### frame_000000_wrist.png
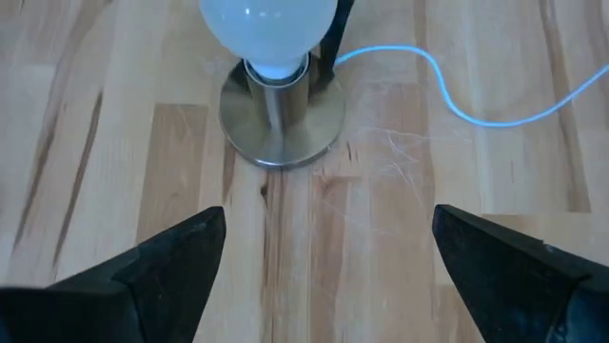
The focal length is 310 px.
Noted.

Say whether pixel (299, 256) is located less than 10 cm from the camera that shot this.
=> nope
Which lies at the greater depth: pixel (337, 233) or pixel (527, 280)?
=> pixel (337, 233)
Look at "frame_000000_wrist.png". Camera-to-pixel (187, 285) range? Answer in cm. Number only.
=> 8.0
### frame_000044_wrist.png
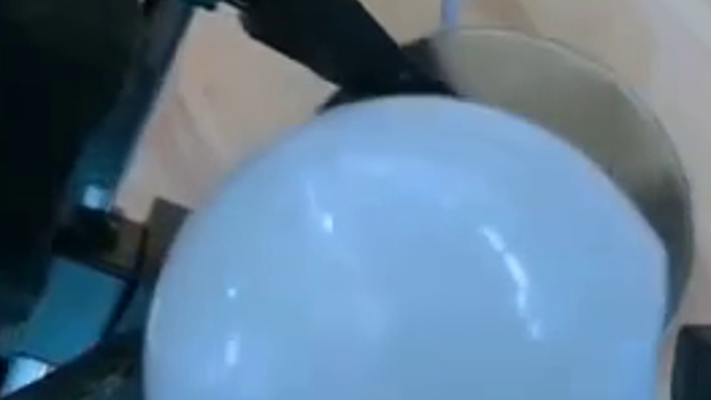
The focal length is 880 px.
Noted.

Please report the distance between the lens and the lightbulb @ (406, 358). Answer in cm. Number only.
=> 8.8
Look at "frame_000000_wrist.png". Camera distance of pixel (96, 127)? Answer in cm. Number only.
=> 25.0
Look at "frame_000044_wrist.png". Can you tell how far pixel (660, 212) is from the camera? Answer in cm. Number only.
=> 21.0
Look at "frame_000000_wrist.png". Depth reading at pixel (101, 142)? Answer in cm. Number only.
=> 24.7
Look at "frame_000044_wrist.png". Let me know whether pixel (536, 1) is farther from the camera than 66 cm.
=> nope
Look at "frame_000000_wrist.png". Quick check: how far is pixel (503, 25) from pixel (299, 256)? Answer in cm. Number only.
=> 27.3
